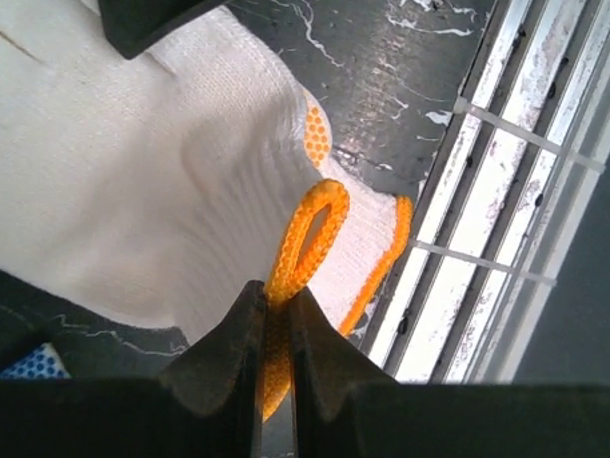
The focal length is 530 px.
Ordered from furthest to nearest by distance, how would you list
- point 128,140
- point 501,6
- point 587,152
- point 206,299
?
1. point 587,152
2. point 501,6
3. point 128,140
4. point 206,299

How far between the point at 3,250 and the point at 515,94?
0.813 feet

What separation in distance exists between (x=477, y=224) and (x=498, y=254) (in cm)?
2.2

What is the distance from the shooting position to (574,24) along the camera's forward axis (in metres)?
0.272

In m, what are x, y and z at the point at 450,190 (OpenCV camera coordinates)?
(0.073, -0.020, 0.268)

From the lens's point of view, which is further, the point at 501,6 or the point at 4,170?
the point at 501,6

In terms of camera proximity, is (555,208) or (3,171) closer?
(3,171)

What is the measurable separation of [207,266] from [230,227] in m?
0.017

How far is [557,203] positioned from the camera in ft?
0.934

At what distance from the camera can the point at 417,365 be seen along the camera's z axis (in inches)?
11.06

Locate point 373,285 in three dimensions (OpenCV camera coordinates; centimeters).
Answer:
(3.0, 2.5, 23.1)

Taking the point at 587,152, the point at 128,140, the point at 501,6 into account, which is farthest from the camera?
the point at 587,152

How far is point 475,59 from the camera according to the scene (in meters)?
0.260

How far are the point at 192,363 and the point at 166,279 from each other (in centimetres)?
11.5

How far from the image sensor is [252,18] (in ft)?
0.741

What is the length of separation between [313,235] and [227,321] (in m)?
0.033

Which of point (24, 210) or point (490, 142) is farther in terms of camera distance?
point (490, 142)

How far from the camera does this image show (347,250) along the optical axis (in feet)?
0.724

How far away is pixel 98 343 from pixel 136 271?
2.17 inches

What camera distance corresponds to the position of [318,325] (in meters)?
0.109

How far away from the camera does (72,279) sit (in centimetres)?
20.2

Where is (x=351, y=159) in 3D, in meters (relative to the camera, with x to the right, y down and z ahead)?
(0.022, -0.033, 0.250)

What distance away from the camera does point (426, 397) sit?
0.111 ft
